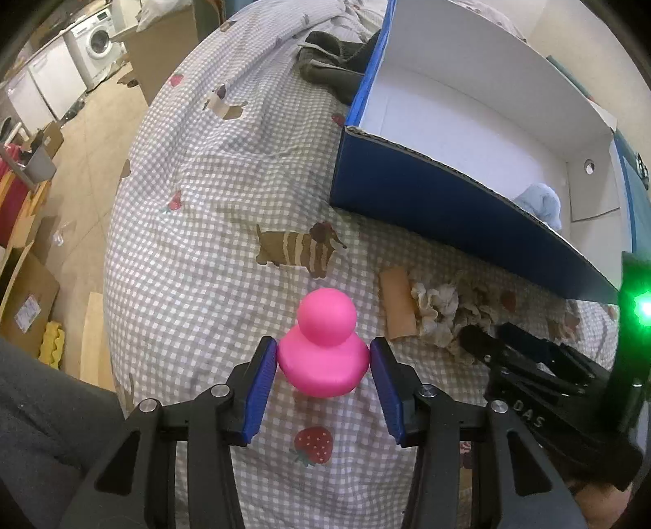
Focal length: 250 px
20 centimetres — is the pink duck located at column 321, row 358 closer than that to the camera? Yep
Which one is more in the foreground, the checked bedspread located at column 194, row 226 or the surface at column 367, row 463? The surface at column 367, row 463
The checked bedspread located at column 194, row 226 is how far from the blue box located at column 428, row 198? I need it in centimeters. 17.1 centimetres
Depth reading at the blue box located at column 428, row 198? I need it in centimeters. 13.4 centimetres
